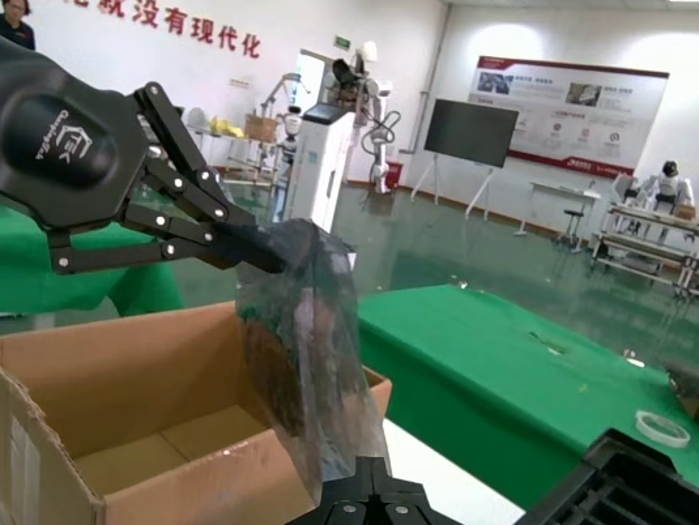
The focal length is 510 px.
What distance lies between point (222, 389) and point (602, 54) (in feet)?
24.85

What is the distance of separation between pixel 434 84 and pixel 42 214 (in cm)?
857.3

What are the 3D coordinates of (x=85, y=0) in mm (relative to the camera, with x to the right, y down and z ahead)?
(-2596, -2575, 5044)

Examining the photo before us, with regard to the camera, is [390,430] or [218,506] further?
[390,430]

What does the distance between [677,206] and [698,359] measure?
101.20 inches

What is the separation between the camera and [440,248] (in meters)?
5.39

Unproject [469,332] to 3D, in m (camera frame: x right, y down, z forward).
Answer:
(0.295, 0.173, 1.260)

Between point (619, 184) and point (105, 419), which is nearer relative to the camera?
point (105, 419)

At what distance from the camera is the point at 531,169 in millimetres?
7260

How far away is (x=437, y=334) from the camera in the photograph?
3.909 feet

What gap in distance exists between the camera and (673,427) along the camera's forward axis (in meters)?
0.97

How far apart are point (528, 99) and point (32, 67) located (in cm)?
785.4

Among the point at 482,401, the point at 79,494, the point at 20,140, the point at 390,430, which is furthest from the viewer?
the point at 482,401

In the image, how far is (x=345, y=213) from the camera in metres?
5.99

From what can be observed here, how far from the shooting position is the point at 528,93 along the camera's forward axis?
7.29 m

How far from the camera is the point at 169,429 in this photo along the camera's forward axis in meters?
0.62

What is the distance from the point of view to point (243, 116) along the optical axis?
6.36 m
